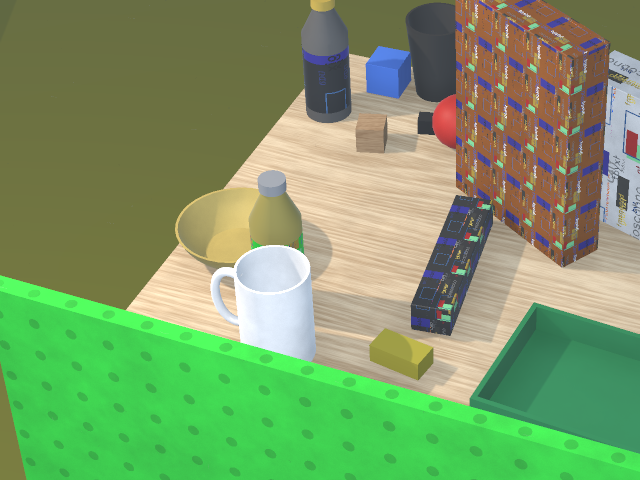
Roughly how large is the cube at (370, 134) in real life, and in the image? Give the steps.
True span ≈ 4.7 cm
Edges: (370, 152), (372, 114)
Span in pixels = √((372 − 370)² + (152 − 114)²) = 38 px
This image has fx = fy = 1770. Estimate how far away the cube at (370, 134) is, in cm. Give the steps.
Distance from the camera = focal length × true span ÷ span in pixels = 1770 × 4.7 ÷ 38 = 218.9 cm
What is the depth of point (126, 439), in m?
1.76
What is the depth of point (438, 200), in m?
2.11
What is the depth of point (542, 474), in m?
1.53
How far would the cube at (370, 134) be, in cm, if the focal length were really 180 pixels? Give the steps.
Distance from the camera = focal length × true span ÷ span in pixels = 180 × 4.7 ÷ 38 = 22.3 cm
